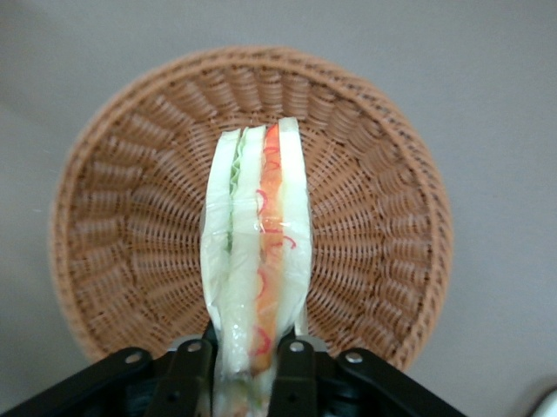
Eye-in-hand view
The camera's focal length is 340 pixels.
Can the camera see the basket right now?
yes
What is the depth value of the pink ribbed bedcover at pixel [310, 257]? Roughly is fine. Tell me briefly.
I'd need a view that shows the pink ribbed bedcover, and this one doesn't.
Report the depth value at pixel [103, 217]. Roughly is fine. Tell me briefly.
It's about 27 centimetres away.
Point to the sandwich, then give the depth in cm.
[256, 260], 13 centimetres
